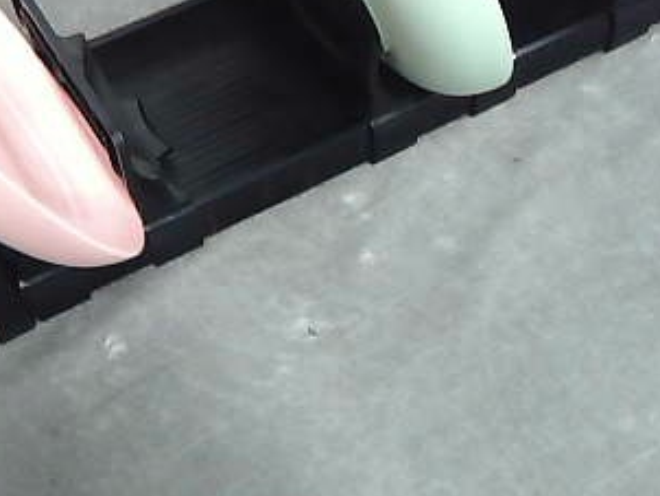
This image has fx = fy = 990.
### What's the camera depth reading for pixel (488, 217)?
about 43.4 centimeters

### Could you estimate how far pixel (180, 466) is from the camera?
about 36.1 centimeters

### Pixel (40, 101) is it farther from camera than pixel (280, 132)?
no

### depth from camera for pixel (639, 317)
about 41.0 centimeters

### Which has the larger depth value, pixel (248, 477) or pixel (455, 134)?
pixel (455, 134)

